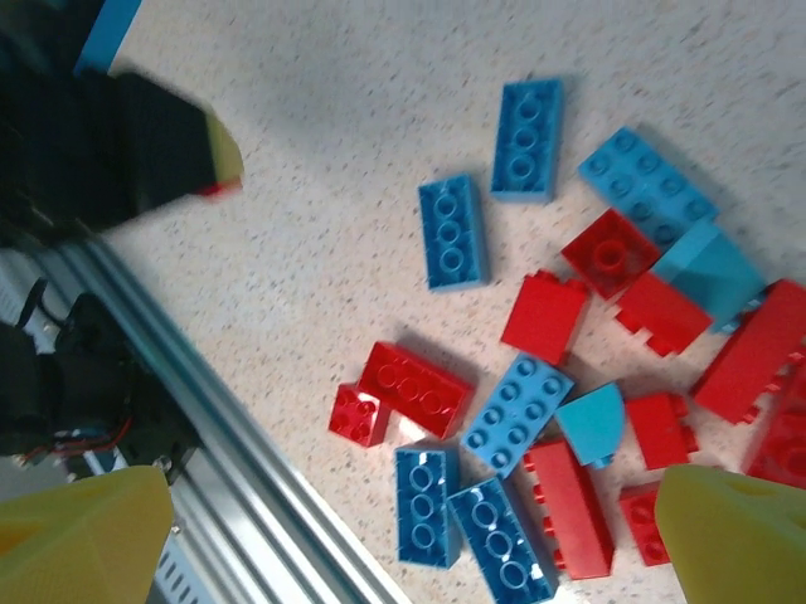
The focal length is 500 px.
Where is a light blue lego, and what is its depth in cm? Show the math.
Position in the image: (530, 122)
Opposite edges: (521, 200), (535, 81)
Apparent span = sqrt((535 - 521)^2 + (200 - 81)^2) = 120 px
Real span ≈ 6.6 cm
Depth = focal length * real span / apparent span = 500 * 6.6 / 120 = 27.5 cm
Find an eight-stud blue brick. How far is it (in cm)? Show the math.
Position in the image: (457, 264)
Opposite edges: (448, 179), (460, 288)
Apparent span = sqrt((460 - 448)^2 + (288 - 179)^2) = 110 px
Real span ≈ 6.5 cm
Depth = focal length * real span / apparent span = 500 * 6.5 / 110 = 29.5 cm
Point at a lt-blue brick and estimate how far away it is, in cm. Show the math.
Position in the image: (516, 563)
Opposite edges: (476, 559), (535, 530)
Apparent span = sqrt((535 - 476)^2 + (559 - 530)^2) = 66 px
Real span ≈ 3.5 cm
Depth = focal length * real span / apparent span = 500 * 3.5 / 66 = 26.5 cm
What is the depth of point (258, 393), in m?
0.36
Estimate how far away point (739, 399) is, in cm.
20.7
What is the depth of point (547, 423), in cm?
25.4
